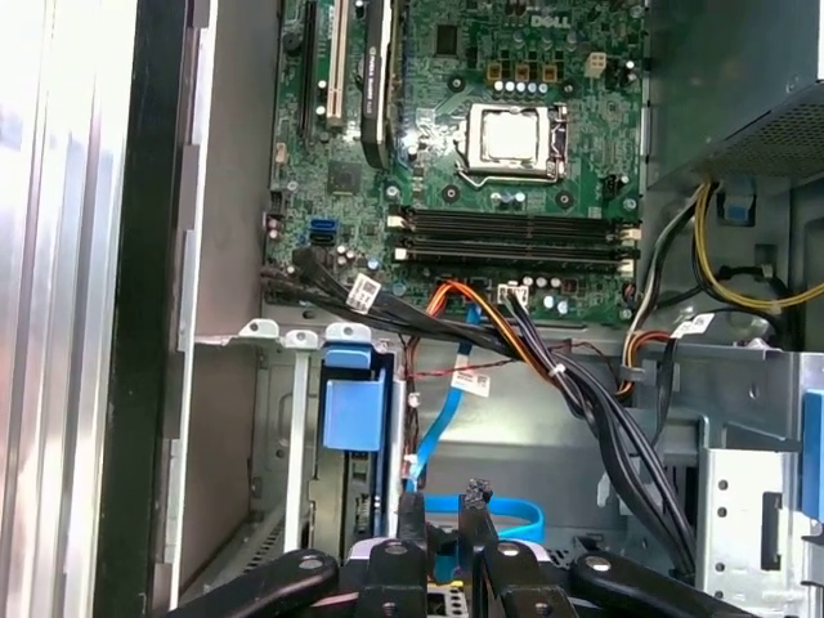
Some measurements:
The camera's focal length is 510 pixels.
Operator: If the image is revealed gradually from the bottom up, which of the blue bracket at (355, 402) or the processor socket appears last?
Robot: the processor socket
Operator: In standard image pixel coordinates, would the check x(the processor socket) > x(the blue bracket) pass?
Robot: yes
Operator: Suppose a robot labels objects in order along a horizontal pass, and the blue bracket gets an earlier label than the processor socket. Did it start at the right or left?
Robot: left
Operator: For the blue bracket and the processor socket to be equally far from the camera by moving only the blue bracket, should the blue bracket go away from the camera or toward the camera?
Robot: away from the camera
